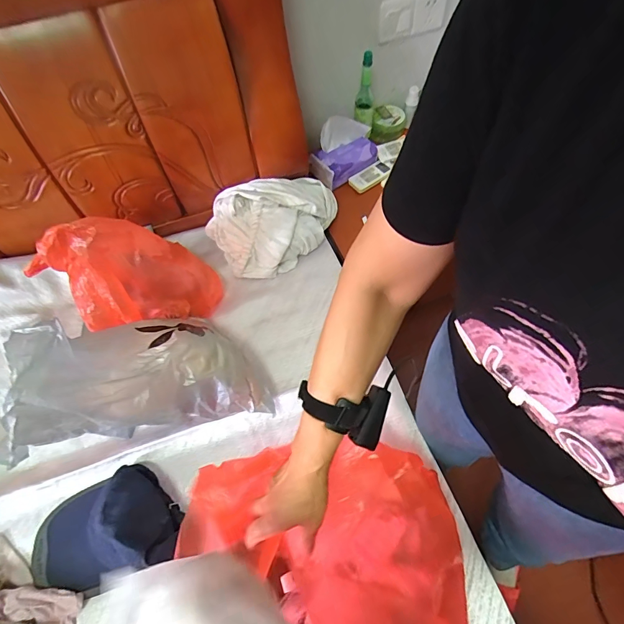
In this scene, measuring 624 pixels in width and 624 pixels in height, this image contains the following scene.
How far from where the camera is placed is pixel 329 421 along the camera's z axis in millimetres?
391

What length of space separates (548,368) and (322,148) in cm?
88.5

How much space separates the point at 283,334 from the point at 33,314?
519mm

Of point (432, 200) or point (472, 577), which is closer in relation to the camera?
point (432, 200)

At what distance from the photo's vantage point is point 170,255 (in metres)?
0.767

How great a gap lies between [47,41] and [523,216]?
761 millimetres

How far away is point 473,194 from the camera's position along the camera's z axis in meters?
0.314

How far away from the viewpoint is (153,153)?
756 mm

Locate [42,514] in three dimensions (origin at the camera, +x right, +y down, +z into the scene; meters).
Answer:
(-0.464, 0.350, 0.657)

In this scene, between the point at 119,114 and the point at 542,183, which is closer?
the point at 542,183

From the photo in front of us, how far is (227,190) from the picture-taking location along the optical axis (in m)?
0.876

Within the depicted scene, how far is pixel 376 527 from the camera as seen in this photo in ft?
1.682

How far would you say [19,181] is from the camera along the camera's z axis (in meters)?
0.722

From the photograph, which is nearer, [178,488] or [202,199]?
[178,488]

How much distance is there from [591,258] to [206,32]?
2.395 feet

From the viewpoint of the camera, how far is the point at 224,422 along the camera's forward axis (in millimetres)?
717

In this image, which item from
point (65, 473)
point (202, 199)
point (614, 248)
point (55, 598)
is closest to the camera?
point (614, 248)

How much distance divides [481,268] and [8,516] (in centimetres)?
84.3

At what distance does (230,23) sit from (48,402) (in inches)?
24.87

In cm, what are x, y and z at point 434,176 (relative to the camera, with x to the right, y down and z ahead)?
(9.8, -10.9, 30.7)

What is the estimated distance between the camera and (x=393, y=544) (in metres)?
0.505

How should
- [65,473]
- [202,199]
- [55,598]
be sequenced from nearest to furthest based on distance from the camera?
1. [55,598]
2. [65,473]
3. [202,199]

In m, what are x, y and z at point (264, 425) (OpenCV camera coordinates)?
(-0.089, 0.213, 0.717)
